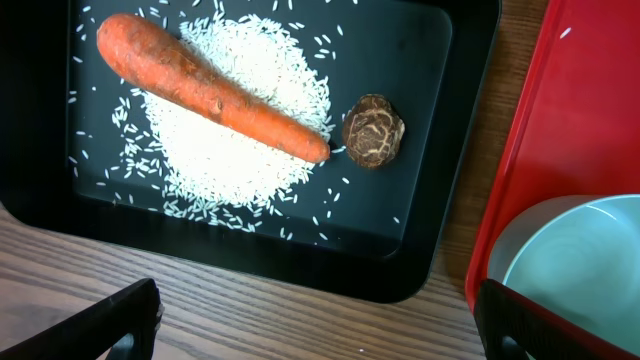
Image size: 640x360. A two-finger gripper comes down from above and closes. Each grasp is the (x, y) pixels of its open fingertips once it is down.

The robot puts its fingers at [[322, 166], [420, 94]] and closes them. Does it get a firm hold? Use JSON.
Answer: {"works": true}

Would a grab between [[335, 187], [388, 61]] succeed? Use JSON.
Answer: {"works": true}

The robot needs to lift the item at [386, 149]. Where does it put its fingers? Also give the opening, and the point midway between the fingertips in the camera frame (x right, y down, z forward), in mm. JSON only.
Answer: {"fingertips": [[335, 164], [406, 95]], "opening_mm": 60, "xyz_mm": [31, -31, 202]}

